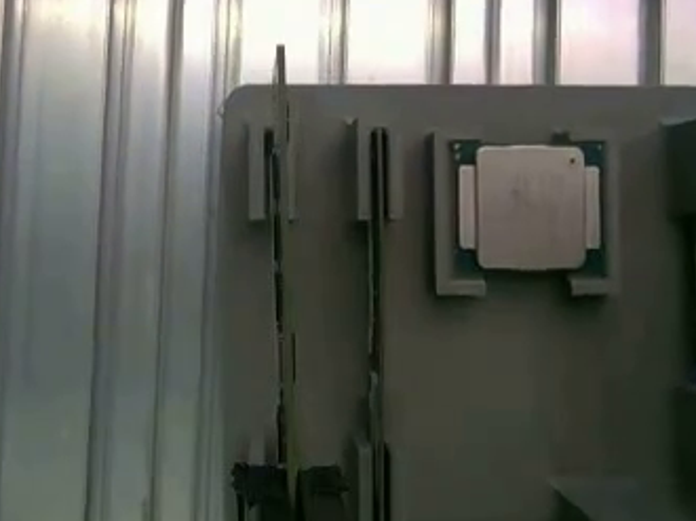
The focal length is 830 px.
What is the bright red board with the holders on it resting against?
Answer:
The board is grey, not red.
Can you tell how far the square silver processor chip located at x=530, y=207 is from the camera in inches?
Answer:
Approx. 11.6 in
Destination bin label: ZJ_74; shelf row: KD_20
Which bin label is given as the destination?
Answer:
The destination bin label is ZJ_74.
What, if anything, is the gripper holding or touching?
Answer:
The black gripper tips appear to be holding the left thin upright board, which is seen edge-on.
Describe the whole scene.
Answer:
A dark grey board with raised holders stands in front of a ridged, shiny metallic surface. A square silver processor chip sits in a holder on the right, and two thin upright boards seen edge-on stand in slots on the left. Black gripper tips are visible at the bottom left.
